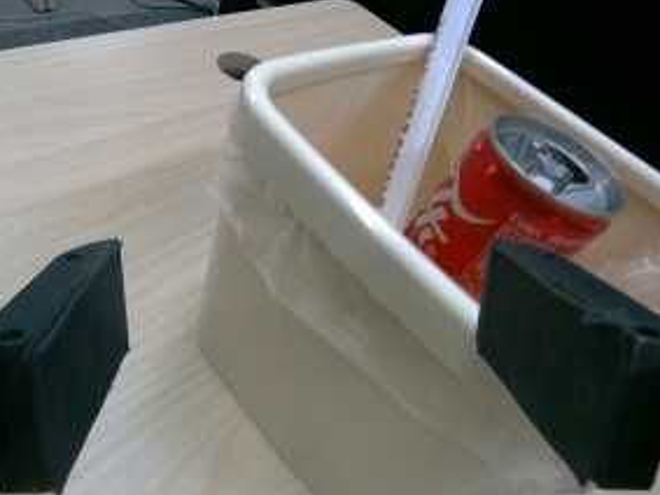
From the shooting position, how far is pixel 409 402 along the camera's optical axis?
0.535ft

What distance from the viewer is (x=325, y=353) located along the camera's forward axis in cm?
18.4

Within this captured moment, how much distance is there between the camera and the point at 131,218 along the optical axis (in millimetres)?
302

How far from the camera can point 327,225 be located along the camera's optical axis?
148 mm

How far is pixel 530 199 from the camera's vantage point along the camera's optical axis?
17.9 centimetres

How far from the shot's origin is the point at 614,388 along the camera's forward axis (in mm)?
72

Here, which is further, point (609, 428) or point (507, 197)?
point (507, 197)

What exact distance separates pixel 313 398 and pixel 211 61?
13.57 inches

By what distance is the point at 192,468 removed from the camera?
22.7 cm

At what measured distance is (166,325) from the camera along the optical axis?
0.873ft

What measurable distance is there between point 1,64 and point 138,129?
4.61 inches

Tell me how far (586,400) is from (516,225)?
116 mm

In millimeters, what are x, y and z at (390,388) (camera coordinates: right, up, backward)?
(19, -45, -165)

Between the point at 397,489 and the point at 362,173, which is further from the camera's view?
the point at 362,173

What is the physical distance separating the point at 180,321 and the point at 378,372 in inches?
5.66

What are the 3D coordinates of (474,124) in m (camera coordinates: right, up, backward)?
(0.074, 0.064, -0.273)

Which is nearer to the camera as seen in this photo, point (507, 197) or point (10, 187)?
point (507, 197)

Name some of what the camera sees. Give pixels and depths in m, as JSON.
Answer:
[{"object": "bin", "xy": [332, 342], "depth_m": 0.172}]
